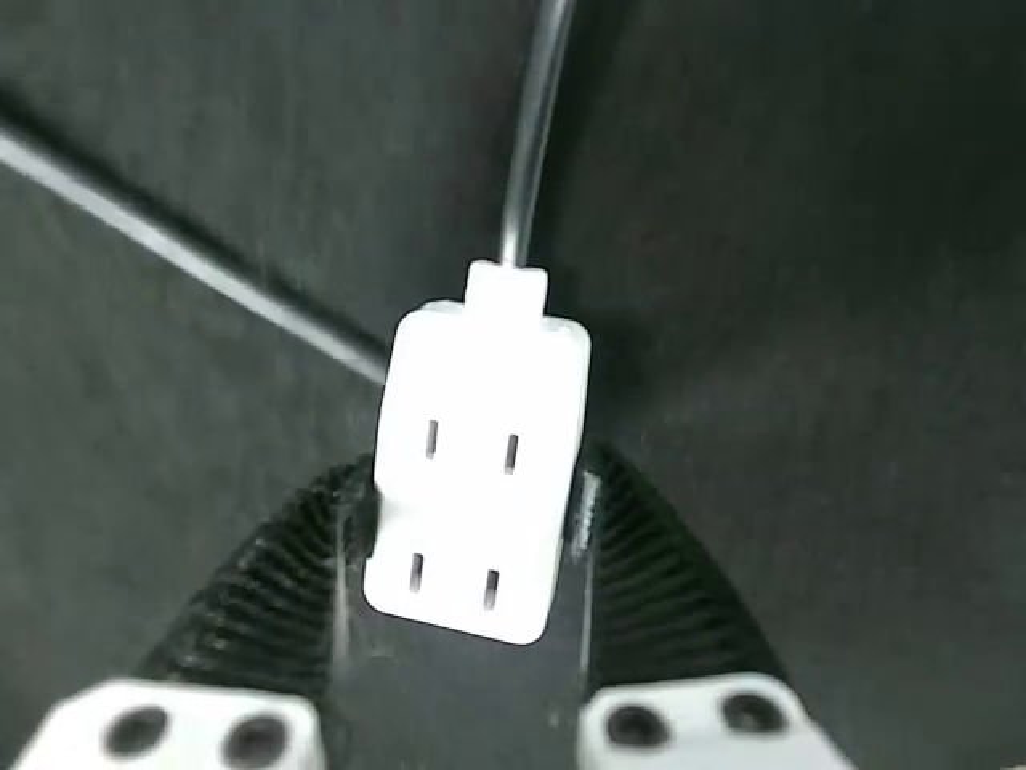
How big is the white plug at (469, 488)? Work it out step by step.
Real span ≈ 6.0 cm
Edge pixels: (446, 627), (507, 268)
Apparent span = √((507 - 446)² + (627 - 268)²) = 364 px
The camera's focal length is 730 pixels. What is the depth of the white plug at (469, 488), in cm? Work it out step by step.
Distance from the camera = focal length × real span / apparent span = 730 × 6.0 / 364 = 12.0 cm
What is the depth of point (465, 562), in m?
0.118
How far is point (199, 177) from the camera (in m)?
0.113
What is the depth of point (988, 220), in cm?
11.8
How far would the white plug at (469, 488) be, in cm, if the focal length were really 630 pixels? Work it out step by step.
Distance from the camera = focal length × real span / apparent span = 630 × 6.0 / 364 = 10.4 cm
